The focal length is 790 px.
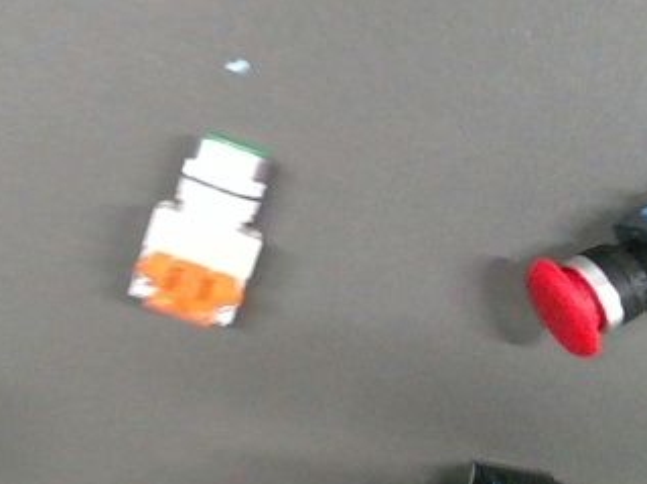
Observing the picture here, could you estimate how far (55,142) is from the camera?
281mm

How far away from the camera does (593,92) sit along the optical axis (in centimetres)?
30.1

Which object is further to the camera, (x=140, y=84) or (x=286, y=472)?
(x=286, y=472)

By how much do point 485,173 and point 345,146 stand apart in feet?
0.173

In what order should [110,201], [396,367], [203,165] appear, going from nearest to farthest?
[203,165] → [110,201] → [396,367]

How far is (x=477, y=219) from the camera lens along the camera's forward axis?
11.96 inches

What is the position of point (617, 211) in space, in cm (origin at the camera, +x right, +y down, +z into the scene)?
(10.8, -1.1, 30.9)

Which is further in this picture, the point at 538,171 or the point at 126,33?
the point at 538,171

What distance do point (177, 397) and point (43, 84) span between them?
129mm

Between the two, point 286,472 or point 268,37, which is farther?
point 286,472

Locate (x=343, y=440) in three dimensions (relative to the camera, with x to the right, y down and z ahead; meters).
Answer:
(0.008, 0.079, 0.312)

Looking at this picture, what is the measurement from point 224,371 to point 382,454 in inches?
2.84

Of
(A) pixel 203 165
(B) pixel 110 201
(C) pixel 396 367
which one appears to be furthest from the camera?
(C) pixel 396 367

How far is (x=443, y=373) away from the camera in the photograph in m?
0.312

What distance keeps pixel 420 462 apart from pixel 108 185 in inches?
6.47

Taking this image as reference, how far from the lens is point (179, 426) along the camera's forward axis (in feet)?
0.996

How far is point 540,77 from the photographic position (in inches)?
11.73

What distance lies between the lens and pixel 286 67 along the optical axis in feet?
0.940

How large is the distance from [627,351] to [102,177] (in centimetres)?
21.2

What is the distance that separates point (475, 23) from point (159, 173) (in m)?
0.124

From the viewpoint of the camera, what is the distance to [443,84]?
294mm

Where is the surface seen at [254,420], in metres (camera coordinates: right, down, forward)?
(-0.027, 0.071, 0.306)

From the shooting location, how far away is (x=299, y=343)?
0.303 m
